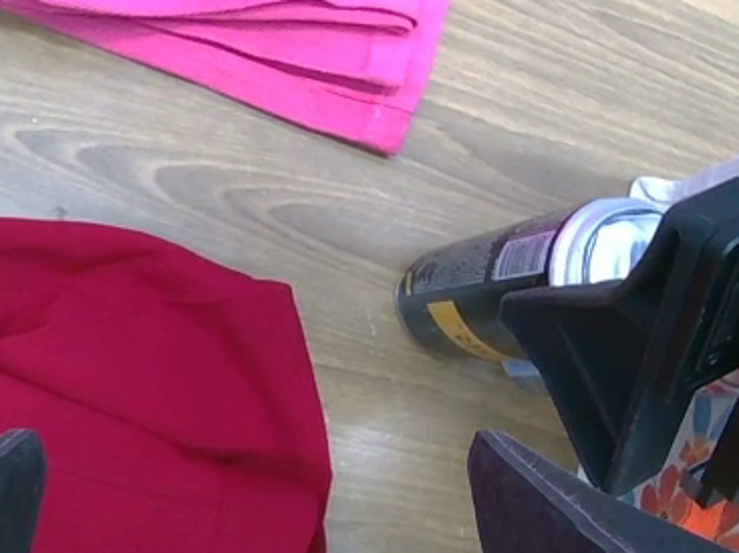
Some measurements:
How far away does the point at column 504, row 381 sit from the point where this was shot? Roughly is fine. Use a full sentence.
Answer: The camera sees the point at column 504, row 381 at a depth of 419 mm.
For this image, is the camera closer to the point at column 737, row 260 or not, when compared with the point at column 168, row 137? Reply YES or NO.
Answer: YES
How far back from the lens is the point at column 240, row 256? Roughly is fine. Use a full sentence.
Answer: The point at column 240, row 256 is at a depth of 375 mm.
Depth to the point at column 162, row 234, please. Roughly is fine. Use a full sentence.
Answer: Along the camera's viewing axis, the point at column 162, row 234 is 362 mm out.
